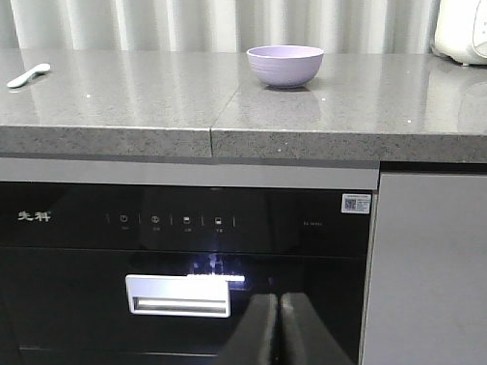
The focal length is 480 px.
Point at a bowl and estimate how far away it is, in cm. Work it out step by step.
Location: (284, 65)
Edges: (251, 66), (319, 66)
Size in the image = 319 - 251 = 68 px
Real size ≈ 11.4 cm
Depth = focal length · real size / size in the image = 480 · 11.4 / 68 = 80.5 cm
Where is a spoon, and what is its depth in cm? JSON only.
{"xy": [29, 76], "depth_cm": 87.3}
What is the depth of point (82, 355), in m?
0.833
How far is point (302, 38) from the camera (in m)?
1.206
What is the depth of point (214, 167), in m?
0.653
